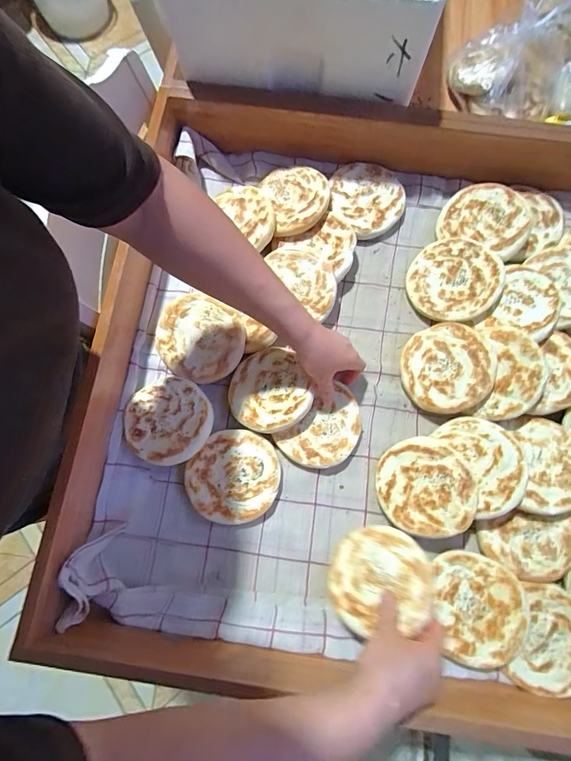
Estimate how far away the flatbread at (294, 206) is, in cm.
56.1
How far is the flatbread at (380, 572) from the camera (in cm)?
43.1
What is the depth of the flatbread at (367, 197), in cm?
58.1
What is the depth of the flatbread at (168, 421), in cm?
49.3
